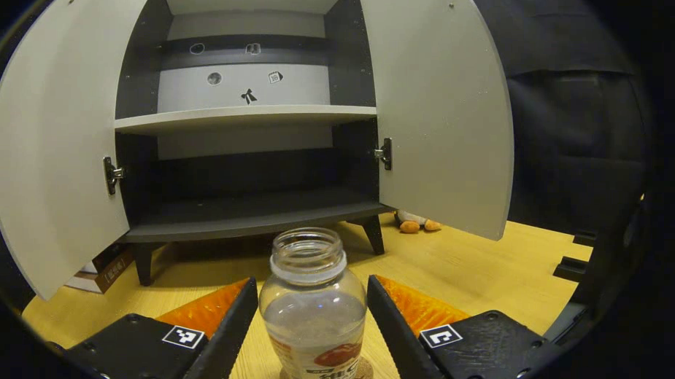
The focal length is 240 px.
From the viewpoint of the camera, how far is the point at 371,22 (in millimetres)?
347

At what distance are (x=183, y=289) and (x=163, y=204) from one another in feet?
0.76

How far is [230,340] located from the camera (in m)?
0.08

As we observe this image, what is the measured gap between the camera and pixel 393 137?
37.1 centimetres

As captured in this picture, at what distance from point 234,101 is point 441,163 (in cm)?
50.7

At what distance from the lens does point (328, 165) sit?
0.64m

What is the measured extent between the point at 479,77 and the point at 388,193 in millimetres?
263

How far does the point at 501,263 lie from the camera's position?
36.9cm

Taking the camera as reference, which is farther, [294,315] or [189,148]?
[189,148]

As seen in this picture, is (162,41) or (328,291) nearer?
(328,291)

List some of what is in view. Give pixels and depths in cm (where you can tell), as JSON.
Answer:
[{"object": "table", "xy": [473, 269], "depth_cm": 37.2}, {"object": "cabinet", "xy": [244, 120]}, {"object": "coaster", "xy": [365, 377]}, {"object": "bottle", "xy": [312, 309], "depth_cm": 10.9}, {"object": "small toy", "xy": [417, 224], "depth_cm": 56.1}]

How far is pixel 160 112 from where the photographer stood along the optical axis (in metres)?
0.44

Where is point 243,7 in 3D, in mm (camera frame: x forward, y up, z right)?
(428, 593, -252)

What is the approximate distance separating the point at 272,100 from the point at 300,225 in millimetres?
403

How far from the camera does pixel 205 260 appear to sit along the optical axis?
1.361 ft

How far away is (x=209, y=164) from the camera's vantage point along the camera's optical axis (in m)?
0.50

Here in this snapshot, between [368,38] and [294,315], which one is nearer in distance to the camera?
[294,315]

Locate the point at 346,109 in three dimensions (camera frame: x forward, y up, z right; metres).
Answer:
(0.360, 0.147, 0.016)
